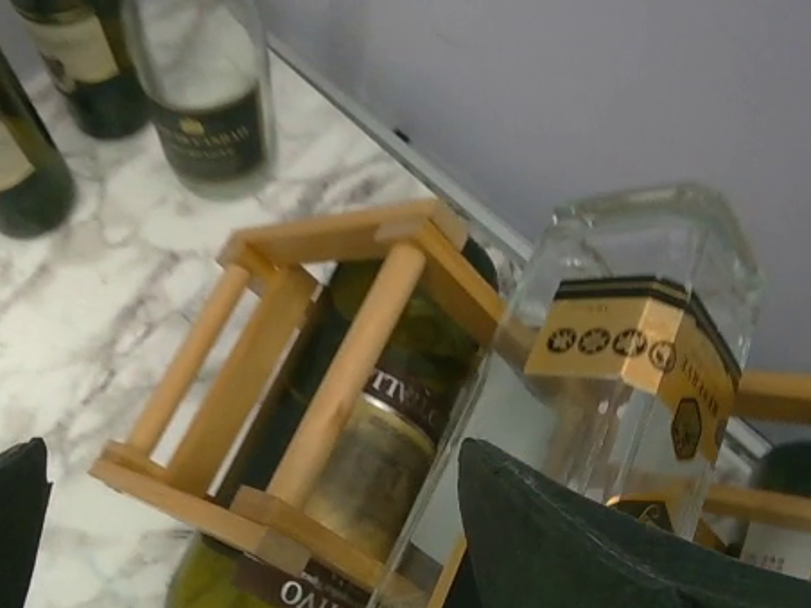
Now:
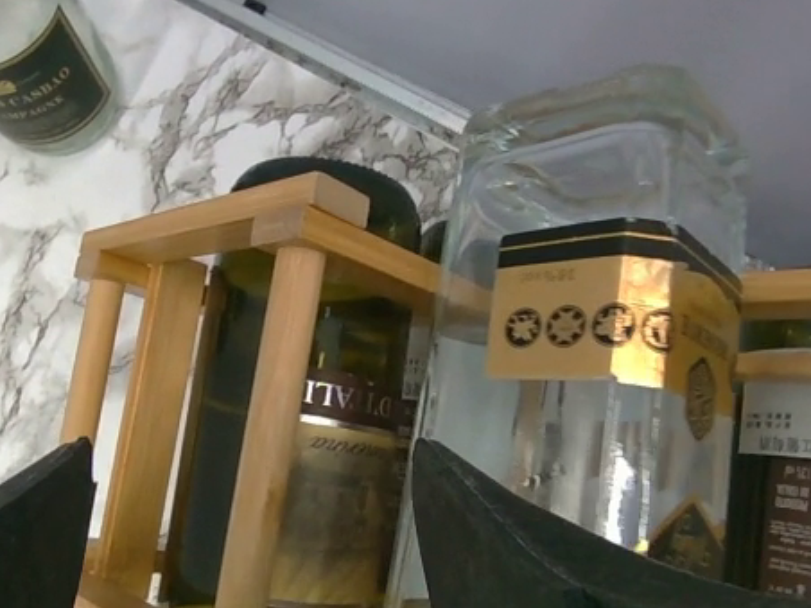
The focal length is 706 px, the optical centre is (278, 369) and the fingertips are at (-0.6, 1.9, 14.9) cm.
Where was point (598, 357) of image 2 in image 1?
[613, 363]
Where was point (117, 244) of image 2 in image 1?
[259, 239]
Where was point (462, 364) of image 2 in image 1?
[504, 382]
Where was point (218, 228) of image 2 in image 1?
[344, 235]
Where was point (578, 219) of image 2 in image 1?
[620, 276]
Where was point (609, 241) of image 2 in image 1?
[639, 289]
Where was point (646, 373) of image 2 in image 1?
[646, 382]
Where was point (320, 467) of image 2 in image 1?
[370, 439]
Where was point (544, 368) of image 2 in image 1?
[571, 368]
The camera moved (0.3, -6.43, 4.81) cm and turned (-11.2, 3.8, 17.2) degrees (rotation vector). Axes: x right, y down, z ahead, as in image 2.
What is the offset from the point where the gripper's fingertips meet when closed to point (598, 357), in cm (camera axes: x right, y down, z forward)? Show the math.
In image 1: (613, 363)
Lens distortion: small
With the camera's turn undone = (613, 363) rotated by (11.2, -3.8, -17.2) degrees = (531, 133)
Disparity in y = 133 - 357 = -224 px
Pixels from centre = 133 - 369 = -236 px
Depth = (focal length × move down - pixels from centre × move ahead) / disparity = (706 × (-6.43) - (-236) × 4.81) / (-224) = (-4539.58 - (-1135.16)) / (-224) = -3404.42 / (-224) = 15.2 cm
Right of the camera = (x - centre x) × depth / focal length = (598 - 278) × 15.2 / 706 = 6.9 cm
Down from the camera = (y - centre y) × depth / focal length = (357 - 369) × 15.2 / 706 = -0.3 cm
Offset = (right, down, depth) - fingertips = (6.9, -0.3, 15.2) - (-0.6, 1.9, 14.9) = (7.5, -2.2, 0.3) cm
Between the fingers? no
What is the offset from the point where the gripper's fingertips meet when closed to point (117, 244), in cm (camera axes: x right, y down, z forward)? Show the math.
In image 1: (259, 239)
Lens distortion: small
With the camera's turn undone = (259, 239) rotated by (11.2, -3.8, -17.2) degrees = (149, 110)
Disparity in y = 110 - 244 = -134 px
Pixels from centre = 110 - 369 = -259 px
Depth = (focal length × move down - pixels from centre × move ahead) / disparity = (706 × (-6.43) - (-259) × 4.81) / (-134) = (-4539.58 - (-1245.79)) / (-134) = -3293.79 / (-134) = 24.6 cm
Right of the camera = (x - centre x) × depth / focal length = (117 - 278) × 24.6 / 706 = -5.6 cm
Down from the camera = (y - centre y) × depth / focal length = (244 - 369) × 24.6 / 706 = -4.4 cm
Offset = (right, down, depth) - fingertips = (-5.6, -4.4, 24.6) - (-0.6, 1.9, 14.9) = (-5.0, -6.3, 9.7) cm
Between the fingers? no
